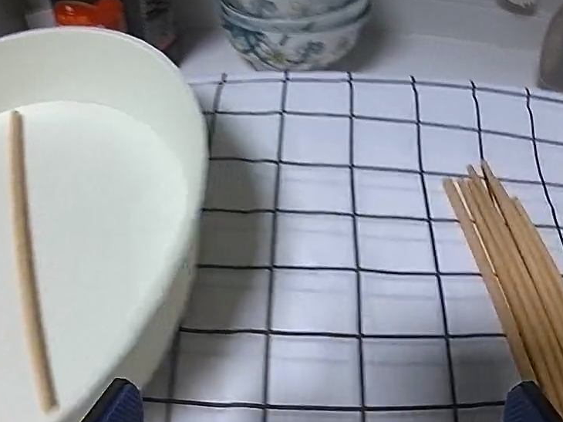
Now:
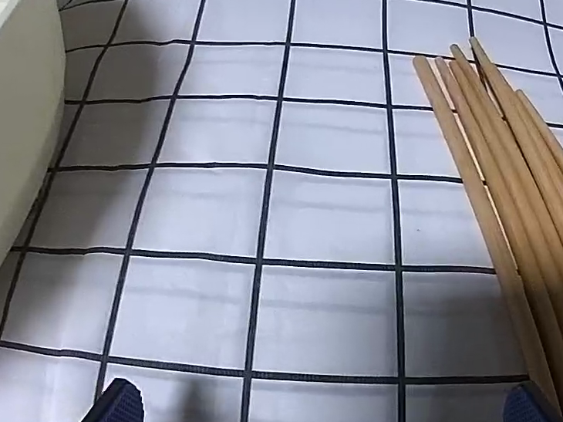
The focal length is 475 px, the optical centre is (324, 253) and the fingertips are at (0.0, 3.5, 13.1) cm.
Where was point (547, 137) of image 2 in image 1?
[535, 236]
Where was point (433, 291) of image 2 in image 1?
[464, 350]
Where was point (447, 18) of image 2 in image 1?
[464, 141]
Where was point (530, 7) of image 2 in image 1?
[523, 126]
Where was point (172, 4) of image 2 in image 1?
[255, 124]
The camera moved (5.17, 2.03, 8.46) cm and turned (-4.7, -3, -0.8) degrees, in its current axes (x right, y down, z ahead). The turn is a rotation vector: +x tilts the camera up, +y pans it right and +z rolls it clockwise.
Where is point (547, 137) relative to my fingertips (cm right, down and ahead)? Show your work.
Match in image 1: (535, 236)
Lens distortion: too large to triangulate
Depth by eye ≈ 19.0 cm
Right of the camera ≈ 9.9 cm
Down from the camera ≈ -5.1 cm
From the fingertips = (right, down, depth) − fingertips = (9.9, -5.1, 19.0) − (0.0, 3.5, 13.1) = (9.9, -8.6, 5.9) cm
Would closing now pinch that exact spot? no
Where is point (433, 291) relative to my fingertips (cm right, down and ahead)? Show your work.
Match in image 1: (464, 350)
Lens distortion: too large to triangulate
Depth by eye ≈ 15.6 cm
Right of the camera = (x − centre x) × depth / focal length = (433 − 324) × 15.6 / 475 = 3.6 cm
Down from the camera = (y − centre y) × depth / focal length = (291 − 253) × 15.6 / 475 = 1.2 cm
From the fingertips = (right, down, depth) − fingertips = (3.6, 1.2, 15.6) − (0.0, 3.5, 13.1) = (3.6, -2.3, 2.5) cm
Would closing now pinch that exact spot? no
